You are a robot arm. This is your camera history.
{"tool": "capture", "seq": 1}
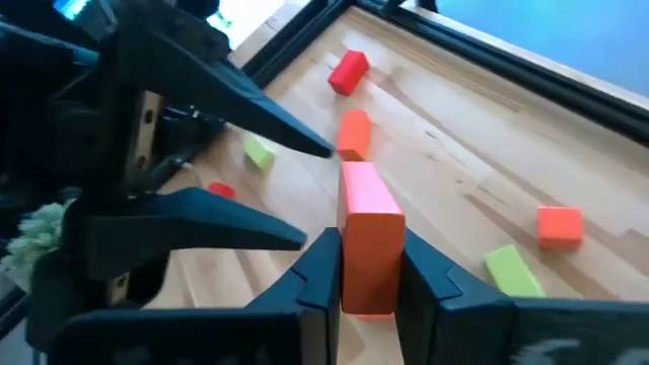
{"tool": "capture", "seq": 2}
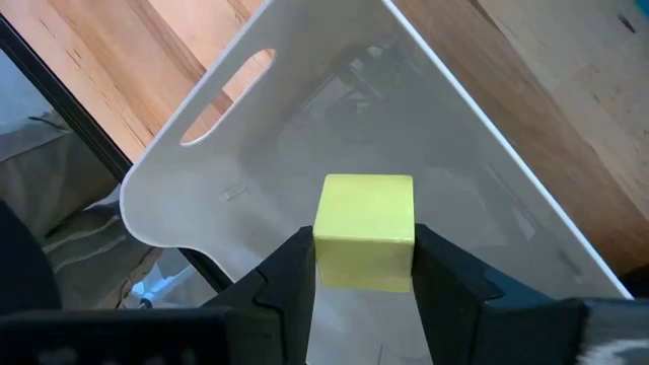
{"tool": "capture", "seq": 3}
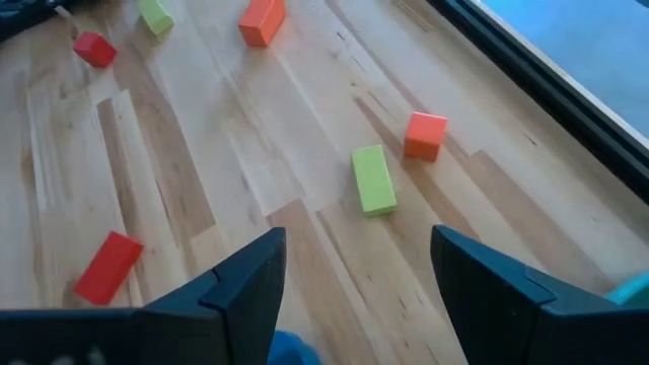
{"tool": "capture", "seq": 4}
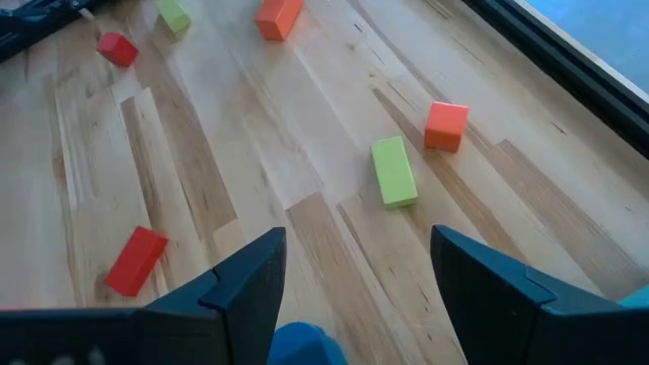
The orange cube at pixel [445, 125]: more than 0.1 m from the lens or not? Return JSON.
{"answer": true}
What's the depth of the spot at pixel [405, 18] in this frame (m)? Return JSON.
{"answer_m": 0.370}
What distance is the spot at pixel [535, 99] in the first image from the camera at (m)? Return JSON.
{"answer_m": 0.366}
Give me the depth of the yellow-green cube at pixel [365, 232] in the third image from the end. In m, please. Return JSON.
{"answer_m": 0.097}
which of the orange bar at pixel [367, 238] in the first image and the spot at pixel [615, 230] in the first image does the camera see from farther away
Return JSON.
{"answer": "spot at pixel [615, 230] in the first image"}
